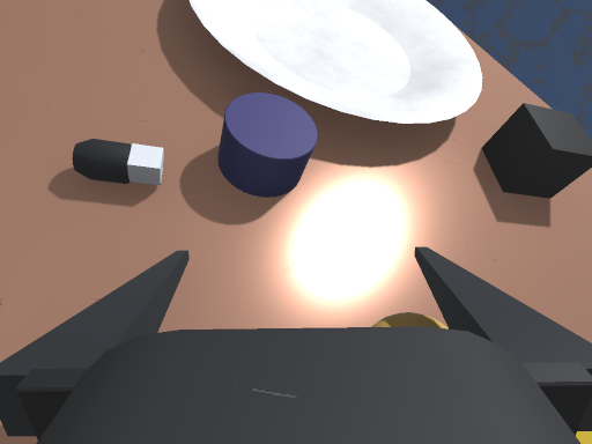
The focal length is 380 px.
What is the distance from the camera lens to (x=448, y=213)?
0.22 meters

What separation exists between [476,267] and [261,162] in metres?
0.13

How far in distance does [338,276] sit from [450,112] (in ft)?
0.45

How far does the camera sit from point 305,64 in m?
0.26

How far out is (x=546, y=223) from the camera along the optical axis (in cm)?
24.2

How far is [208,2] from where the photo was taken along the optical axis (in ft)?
0.79

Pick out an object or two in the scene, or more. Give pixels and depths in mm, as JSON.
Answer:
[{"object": "plug", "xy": [118, 162], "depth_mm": 158}, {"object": "plate", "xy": [354, 53], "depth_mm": 286}, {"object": "cube", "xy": [538, 152], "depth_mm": 225}, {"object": "cylinder", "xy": [265, 143], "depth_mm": 170}]

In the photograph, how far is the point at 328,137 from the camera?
230 mm

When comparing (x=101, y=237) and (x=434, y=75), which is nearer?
(x=101, y=237)

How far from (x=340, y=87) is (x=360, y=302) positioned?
15.3 centimetres

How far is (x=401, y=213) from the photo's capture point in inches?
8.28

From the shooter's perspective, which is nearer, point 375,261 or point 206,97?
point 375,261

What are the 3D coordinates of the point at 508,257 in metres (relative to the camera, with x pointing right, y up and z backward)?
(0.120, -0.020, -0.215)

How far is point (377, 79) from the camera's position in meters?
0.28

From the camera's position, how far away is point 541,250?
22.6 cm

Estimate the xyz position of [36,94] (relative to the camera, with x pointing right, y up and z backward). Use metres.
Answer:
(-0.127, 0.062, -0.185)

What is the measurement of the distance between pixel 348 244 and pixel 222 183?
6.9cm

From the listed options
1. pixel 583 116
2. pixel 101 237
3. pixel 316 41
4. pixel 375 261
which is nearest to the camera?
pixel 101 237
